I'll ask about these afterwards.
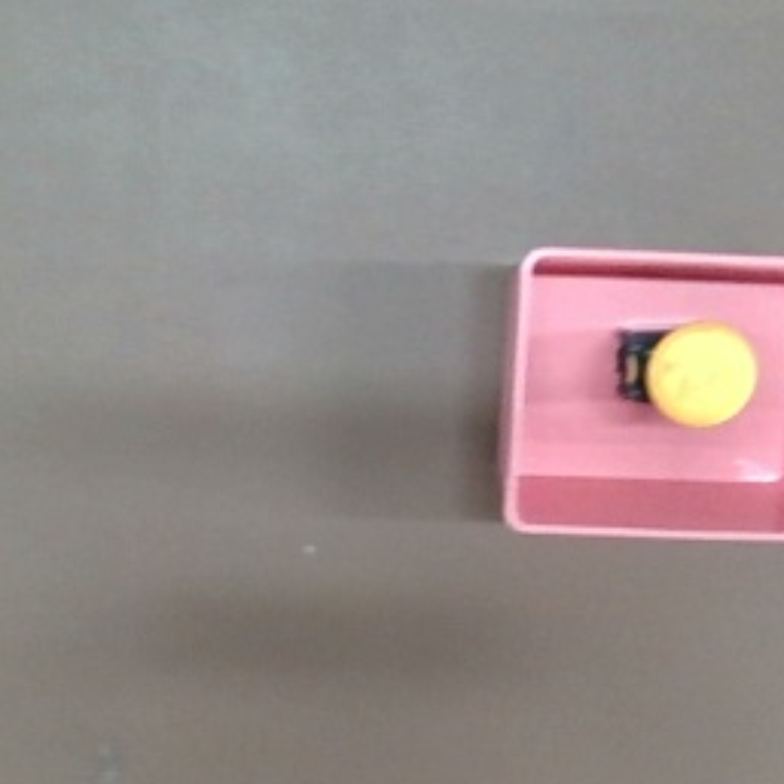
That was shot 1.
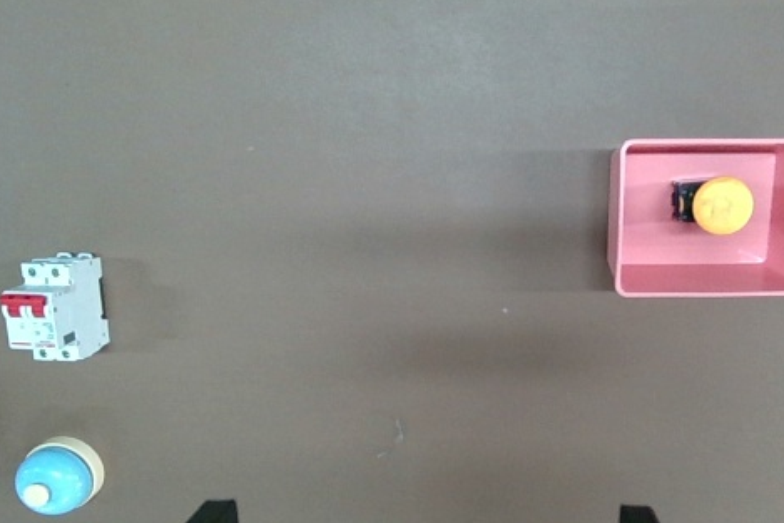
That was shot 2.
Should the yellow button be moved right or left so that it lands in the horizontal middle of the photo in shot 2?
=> Left
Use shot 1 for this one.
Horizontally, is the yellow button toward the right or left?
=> Right
